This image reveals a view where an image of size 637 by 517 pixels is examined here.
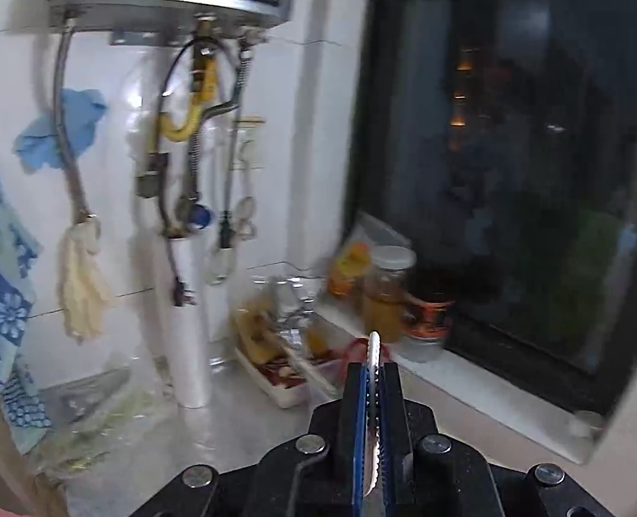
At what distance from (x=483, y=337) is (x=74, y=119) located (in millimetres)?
723

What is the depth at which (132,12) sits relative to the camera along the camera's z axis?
1.111 ft

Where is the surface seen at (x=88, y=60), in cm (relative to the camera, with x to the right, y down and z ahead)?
(-35.4, -29.4, 40.2)

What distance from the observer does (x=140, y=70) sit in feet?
1.521

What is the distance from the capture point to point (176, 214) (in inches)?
21.65

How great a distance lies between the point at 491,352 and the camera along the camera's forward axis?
53.0cm

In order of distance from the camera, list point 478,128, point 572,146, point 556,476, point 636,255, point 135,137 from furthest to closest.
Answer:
point 478,128, point 135,137, point 572,146, point 636,255, point 556,476

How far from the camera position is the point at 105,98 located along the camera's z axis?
0.443 m

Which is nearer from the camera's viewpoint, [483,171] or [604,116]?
[604,116]

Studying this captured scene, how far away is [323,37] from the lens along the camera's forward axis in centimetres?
59.0

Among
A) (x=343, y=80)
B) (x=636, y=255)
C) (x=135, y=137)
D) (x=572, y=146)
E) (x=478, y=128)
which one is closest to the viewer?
(x=636, y=255)

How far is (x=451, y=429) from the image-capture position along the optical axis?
48.2 cm

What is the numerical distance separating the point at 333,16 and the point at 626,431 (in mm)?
804

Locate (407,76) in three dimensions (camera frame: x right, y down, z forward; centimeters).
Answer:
(16.4, -36.4, 63.8)

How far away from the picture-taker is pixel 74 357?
0.515 m

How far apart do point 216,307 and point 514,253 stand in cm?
54.9

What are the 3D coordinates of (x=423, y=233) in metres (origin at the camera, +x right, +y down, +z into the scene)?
(0.196, -0.048, 0.661)

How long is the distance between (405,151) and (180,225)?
436mm

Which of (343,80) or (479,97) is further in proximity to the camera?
(343,80)

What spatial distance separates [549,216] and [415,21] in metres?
0.463

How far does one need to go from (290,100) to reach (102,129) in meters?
0.352

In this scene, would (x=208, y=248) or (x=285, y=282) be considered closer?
(x=208, y=248)

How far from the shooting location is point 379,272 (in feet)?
1.914
